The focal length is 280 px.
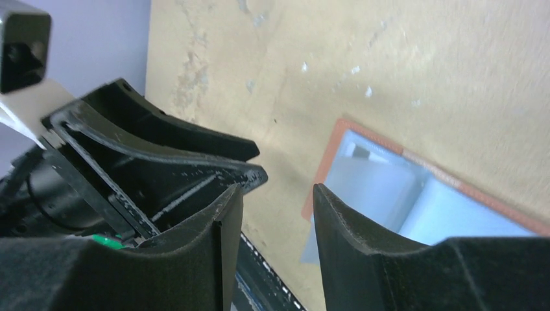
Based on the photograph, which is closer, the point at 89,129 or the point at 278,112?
the point at 89,129

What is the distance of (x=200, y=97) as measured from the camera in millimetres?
411

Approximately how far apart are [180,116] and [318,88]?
29.6cm

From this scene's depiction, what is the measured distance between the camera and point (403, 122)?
19.8 cm

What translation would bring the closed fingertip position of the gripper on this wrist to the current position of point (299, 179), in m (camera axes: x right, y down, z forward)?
(0.021, 0.004, 0.131)

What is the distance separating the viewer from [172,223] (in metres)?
0.182

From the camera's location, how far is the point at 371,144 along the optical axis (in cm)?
21.0

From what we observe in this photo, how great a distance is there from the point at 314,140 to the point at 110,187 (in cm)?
16.7

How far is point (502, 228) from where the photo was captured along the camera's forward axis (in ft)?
0.514

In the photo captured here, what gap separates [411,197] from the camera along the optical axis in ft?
0.625

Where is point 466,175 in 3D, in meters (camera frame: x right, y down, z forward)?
(0.115, 0.010, 0.173)

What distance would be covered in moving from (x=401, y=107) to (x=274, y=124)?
137 mm

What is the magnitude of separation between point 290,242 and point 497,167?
8.00 inches

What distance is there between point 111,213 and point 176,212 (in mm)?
37

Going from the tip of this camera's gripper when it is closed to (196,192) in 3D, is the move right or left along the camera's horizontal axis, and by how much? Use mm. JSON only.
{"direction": "left", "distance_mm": 53}

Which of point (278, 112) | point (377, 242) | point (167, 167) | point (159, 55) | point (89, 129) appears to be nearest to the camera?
point (377, 242)

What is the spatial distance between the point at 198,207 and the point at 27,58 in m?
0.128

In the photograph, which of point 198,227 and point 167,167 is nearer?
point 198,227

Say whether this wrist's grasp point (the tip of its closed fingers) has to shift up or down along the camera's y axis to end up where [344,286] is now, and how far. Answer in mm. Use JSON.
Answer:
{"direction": "down", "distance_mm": 20}

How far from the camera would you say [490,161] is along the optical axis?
0.537 ft

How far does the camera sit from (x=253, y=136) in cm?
32.8

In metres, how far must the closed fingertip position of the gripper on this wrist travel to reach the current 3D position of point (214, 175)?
0.053

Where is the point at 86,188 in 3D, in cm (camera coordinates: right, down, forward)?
(-10.7, 1.6, 15.4)

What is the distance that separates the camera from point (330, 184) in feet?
0.795

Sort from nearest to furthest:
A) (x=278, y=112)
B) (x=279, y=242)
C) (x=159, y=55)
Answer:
1. (x=278, y=112)
2. (x=279, y=242)
3. (x=159, y=55)

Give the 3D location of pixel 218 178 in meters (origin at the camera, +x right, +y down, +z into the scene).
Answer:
(-0.040, 0.012, 0.184)
